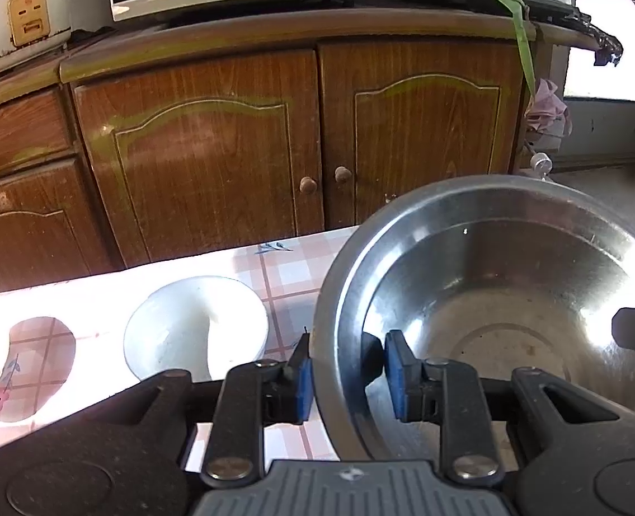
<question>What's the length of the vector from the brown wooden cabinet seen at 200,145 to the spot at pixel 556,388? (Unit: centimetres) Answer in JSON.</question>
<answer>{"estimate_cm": 59.8}</answer>
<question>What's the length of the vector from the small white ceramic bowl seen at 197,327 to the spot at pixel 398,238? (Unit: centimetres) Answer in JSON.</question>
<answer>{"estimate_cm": 27.5}</answer>
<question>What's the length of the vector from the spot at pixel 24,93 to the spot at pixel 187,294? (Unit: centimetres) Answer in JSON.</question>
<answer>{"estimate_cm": 43.6}</answer>
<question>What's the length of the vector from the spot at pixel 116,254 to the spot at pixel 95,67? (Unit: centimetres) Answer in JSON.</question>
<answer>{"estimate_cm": 33.1}</answer>
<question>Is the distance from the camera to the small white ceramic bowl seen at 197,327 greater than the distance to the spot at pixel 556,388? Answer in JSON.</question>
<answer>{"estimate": true}</answer>
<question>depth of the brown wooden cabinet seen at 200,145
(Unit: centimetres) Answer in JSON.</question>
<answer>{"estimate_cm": 59.5}</answer>
